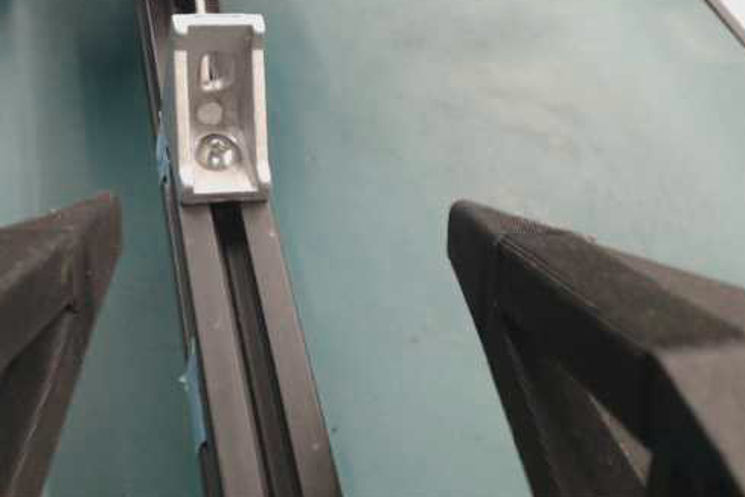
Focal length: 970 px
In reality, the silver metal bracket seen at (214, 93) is 2 cm wide.
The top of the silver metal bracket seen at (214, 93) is 6 cm above the table.
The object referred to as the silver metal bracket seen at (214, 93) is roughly 4 cm long.
